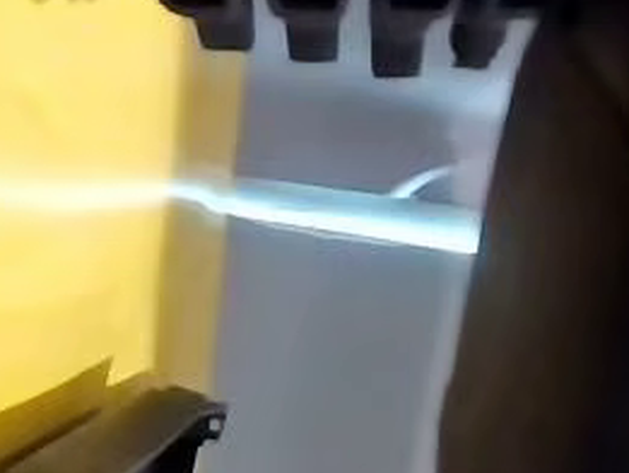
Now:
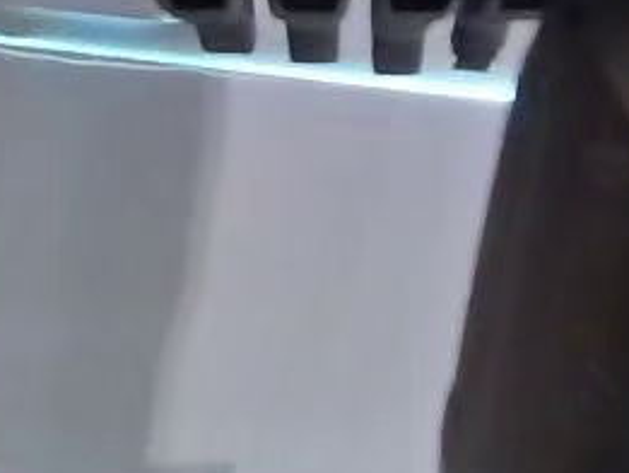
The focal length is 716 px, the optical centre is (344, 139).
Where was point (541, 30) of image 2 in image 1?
on the gripper
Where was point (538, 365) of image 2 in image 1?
on the gripper
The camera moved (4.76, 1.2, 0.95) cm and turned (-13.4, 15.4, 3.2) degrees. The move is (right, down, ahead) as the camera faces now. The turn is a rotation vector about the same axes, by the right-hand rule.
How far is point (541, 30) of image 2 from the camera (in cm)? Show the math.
Same point in image 1: it moves with the camera, so can't triangulate
Depth by eye: about 5.9 cm
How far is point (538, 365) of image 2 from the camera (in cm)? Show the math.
Same point in image 1: it moves with the camera, so can't triangulate
Depth by eye: about 5.8 cm
